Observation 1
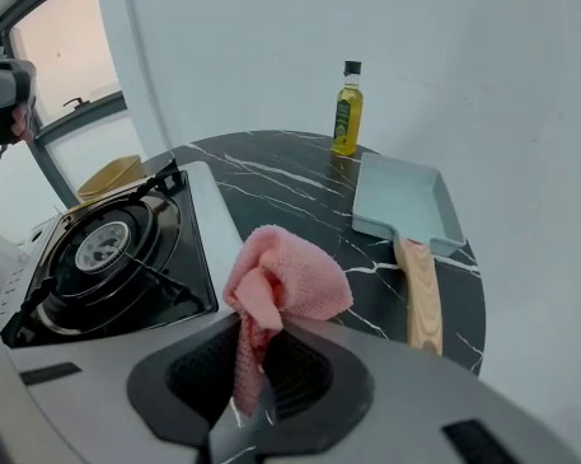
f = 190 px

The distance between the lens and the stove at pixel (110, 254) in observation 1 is 13.2 centimetres.
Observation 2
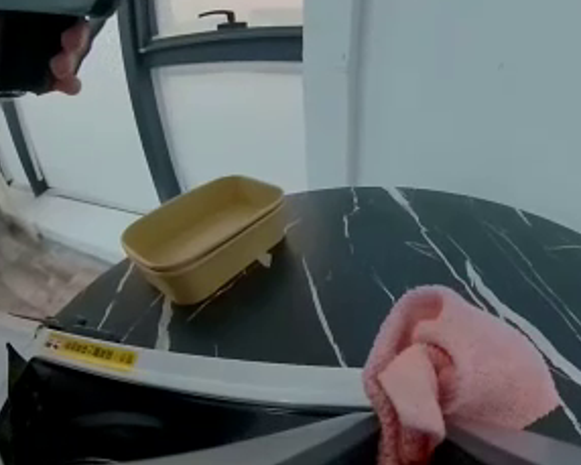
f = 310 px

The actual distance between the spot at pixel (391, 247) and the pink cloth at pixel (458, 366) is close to 26.2 centimetres.
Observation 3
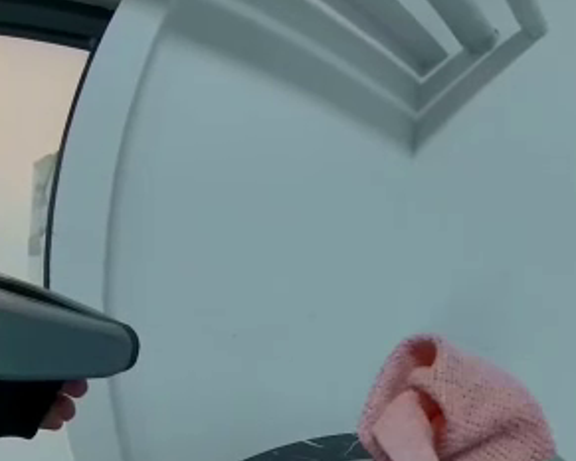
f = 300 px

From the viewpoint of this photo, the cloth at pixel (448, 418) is 7.4 centimetres away.
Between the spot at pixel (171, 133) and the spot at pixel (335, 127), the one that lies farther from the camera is the spot at pixel (335, 127).
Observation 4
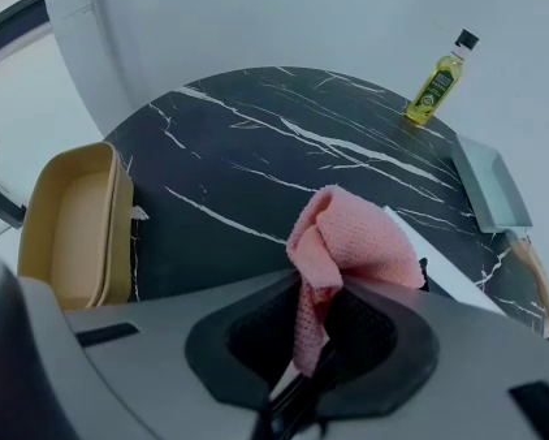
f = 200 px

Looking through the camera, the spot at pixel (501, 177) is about 24.0 centimetres away.
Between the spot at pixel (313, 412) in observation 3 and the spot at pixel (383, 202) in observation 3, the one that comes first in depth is the spot at pixel (313, 412) in observation 3.
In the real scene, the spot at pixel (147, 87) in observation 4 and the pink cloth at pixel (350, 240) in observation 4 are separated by 66.1 centimetres, point to point.
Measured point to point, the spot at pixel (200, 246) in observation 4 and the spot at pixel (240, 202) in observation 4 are 6.1 centimetres apart.
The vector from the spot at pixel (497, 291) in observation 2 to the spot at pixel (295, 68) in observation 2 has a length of 93.2 centimetres.
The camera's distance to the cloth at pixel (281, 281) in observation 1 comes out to 10.6 centimetres.
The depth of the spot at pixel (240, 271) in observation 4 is 19.4 centimetres.
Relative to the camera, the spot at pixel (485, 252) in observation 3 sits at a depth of 79.5 centimetres.
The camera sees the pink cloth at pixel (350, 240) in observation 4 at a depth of 9.6 centimetres.
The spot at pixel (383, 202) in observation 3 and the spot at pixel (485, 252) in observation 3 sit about 40.3 centimetres from each other.
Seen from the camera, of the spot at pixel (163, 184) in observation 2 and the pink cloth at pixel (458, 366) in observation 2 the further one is the spot at pixel (163, 184) in observation 2.
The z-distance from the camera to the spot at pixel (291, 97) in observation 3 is 91.0 centimetres.
